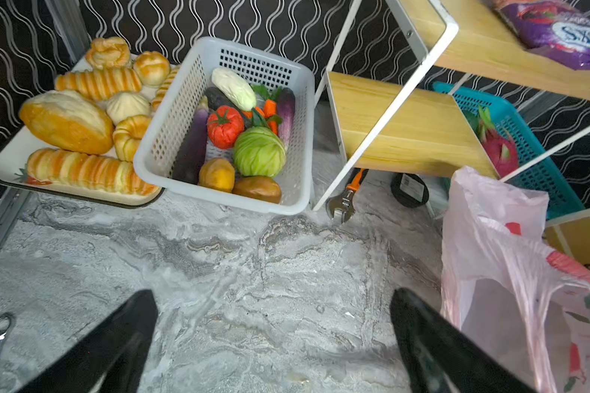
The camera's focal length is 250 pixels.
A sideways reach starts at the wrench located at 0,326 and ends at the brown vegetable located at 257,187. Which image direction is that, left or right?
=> Right.
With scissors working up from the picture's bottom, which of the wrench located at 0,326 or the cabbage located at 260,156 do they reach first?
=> The wrench.
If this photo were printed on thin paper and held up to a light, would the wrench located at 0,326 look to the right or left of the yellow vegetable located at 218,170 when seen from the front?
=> Left.
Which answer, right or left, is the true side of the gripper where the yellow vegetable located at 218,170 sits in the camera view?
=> Left.
